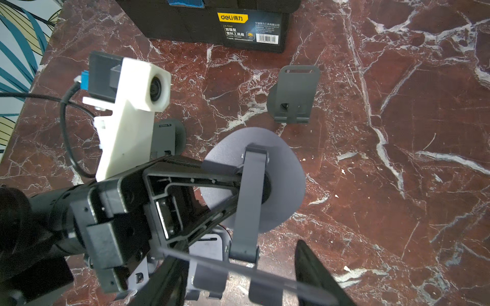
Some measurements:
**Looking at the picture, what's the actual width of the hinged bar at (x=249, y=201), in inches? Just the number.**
0.6

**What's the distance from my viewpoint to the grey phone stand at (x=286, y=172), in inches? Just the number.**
5.4

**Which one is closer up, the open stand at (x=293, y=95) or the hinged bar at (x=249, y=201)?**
hinged bar

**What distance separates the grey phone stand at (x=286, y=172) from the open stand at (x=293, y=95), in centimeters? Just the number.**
17.1

